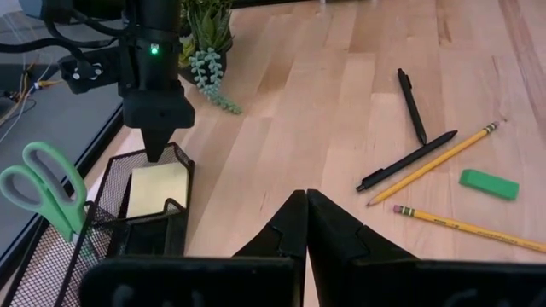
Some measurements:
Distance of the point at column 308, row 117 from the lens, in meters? 0.416
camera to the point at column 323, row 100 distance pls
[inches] 16.9
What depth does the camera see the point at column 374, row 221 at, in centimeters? 30.0
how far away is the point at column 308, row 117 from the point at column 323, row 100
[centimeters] 4.0
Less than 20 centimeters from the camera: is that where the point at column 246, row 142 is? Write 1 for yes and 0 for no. 0
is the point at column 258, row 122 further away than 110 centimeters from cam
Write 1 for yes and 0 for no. 0
